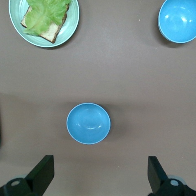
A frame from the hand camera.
Query: Any idea how wide the blue bowl near column 88, row 123 is in centimeters? Answer in JSON.
Result: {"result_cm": 13.6}
Query: depth of the blue bowl near column 88, row 123
In centimeters, please. Answer in JSON.
Result: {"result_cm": 53.3}
